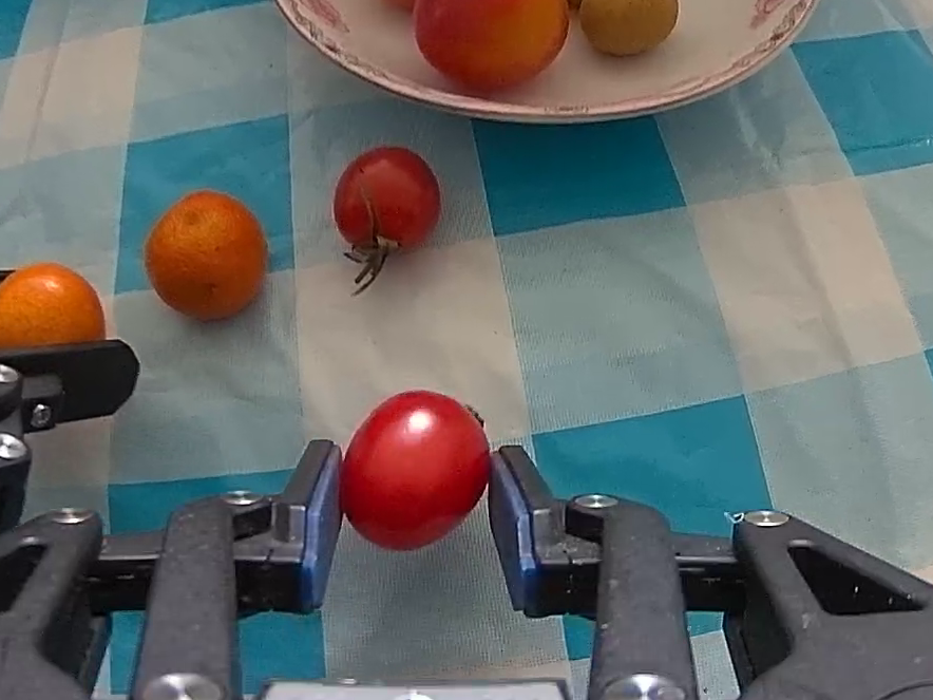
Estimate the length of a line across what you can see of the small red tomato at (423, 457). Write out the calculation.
Physical size ≈ 2.8 cm
Endpoints: (358, 529), (469, 409)
Size in pixels = √((469 − 358)² + (529 − 409)²) = 163 px
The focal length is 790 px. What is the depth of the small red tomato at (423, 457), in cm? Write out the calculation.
Depth = focal length × physical size ÷ size in pixels = 790 × 2.8 ÷ 163 = 13.6 cm
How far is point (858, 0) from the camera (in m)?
0.239
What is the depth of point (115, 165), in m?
0.241
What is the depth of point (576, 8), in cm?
23.5
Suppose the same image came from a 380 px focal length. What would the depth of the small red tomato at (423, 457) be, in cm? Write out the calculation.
Depth = focal length × physical size ÷ size in pixels = 380 × 2.8 ÷ 163 = 6.5 cm
